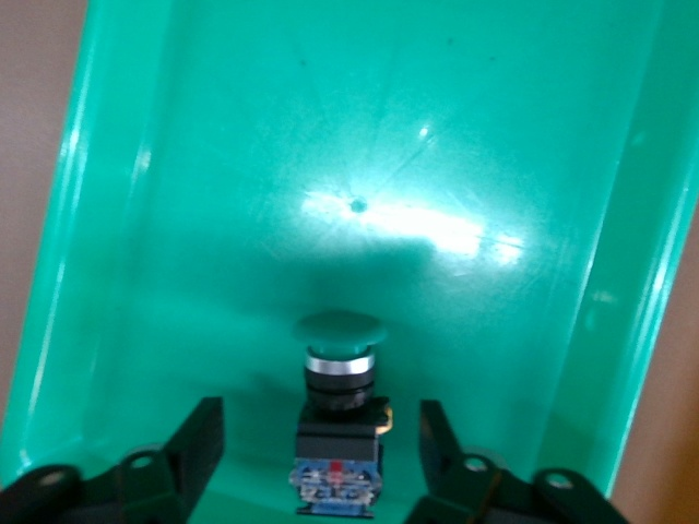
(1) What's the left-right and up-down distance between where the gripper is pointing and the green tray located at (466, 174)?
[A] left 2.4 inches, down 3.8 inches
[B] right 2.4 inches, up 3.8 inches
[C] left 2.4 inches, up 3.8 inches
[D] right 2.4 inches, down 3.8 inches
Solution: B
(2) How far away from the viewer does the green tray sit?
[A] 1.4 inches
[B] 4.2 inches
[C] 7.3 inches
[D] 2.4 inches
Solution: C
